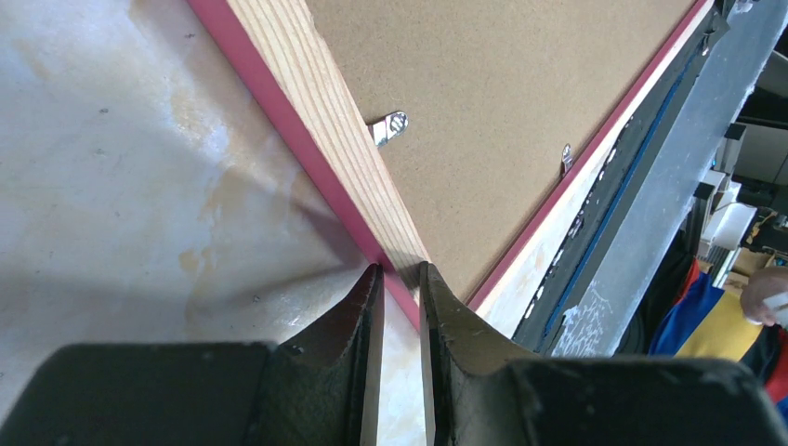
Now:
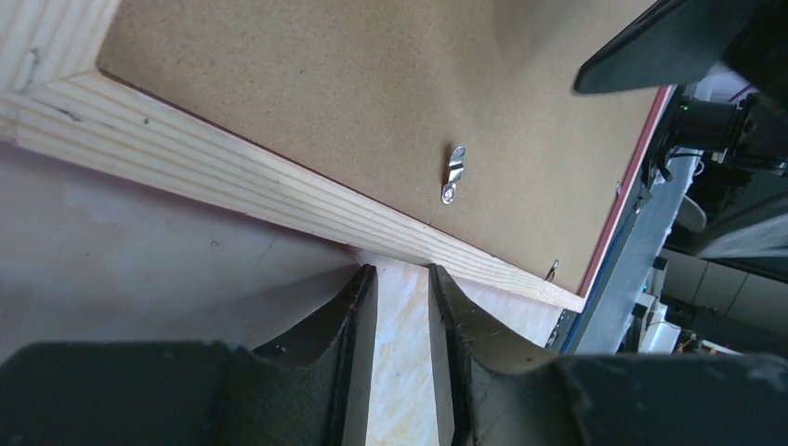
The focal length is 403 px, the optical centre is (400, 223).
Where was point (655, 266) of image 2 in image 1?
[728, 135]
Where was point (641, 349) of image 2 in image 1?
[704, 236]
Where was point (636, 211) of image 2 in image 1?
[703, 52]
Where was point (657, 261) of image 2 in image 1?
[731, 129]
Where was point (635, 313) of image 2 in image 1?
[698, 194]
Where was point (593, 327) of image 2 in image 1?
[637, 212]
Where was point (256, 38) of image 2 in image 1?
out of view
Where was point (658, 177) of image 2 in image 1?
[741, 0]
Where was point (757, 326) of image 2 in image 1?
out of view
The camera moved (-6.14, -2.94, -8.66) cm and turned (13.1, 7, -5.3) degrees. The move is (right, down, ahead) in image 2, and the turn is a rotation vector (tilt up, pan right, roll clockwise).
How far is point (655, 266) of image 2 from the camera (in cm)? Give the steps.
In image 1: (728, 135)
Lens distortion: small
With the camera's turn undone = (728, 135) rotated by (-13.1, -7, 5.3) degrees = (651, 257)
Parallax in y = 257 - 266 = -9 px, too small to triangulate
Depth by eye: about 90.2 cm
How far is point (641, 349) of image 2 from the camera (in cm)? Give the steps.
In image 1: (704, 236)
Lens distortion: small
With the camera's turn undone = (704, 236) rotated by (-13.1, -7, 5.3) degrees = (637, 351)
Parallax in x = 637 - 641 = -4 px, too small to triangulate
Depth by eye: about 105.5 cm
